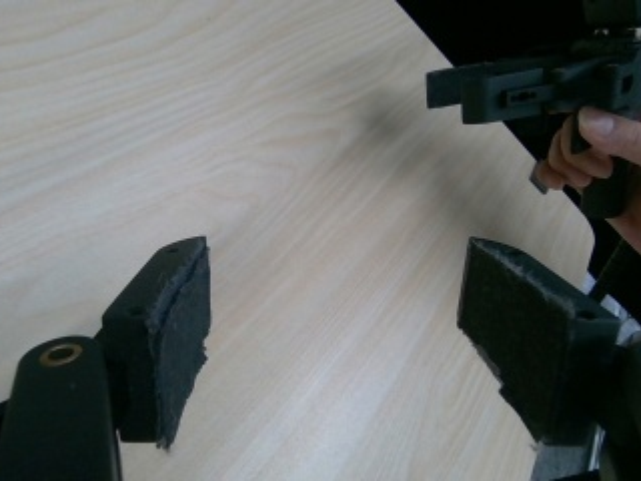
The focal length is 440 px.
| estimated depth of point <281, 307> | 22.1 centimeters |
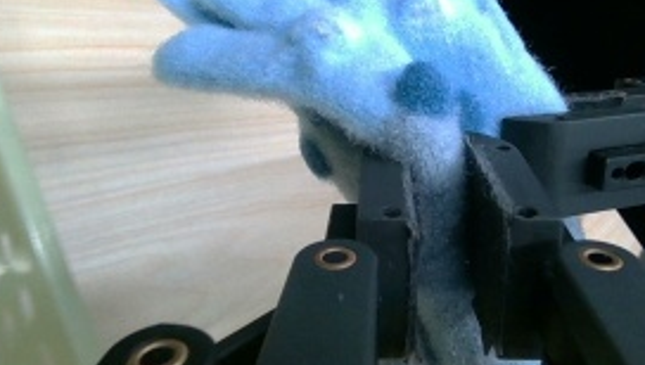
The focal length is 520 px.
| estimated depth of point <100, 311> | 20.5 centimeters |
